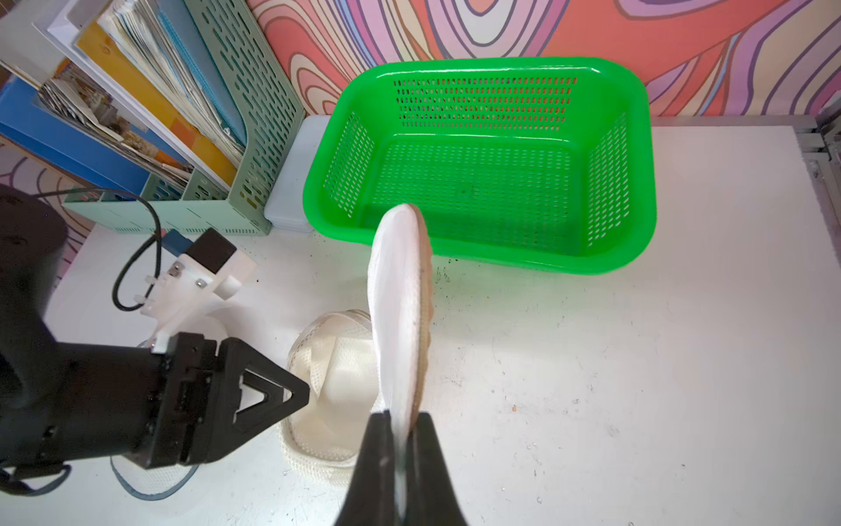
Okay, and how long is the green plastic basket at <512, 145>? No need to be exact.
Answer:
39 cm
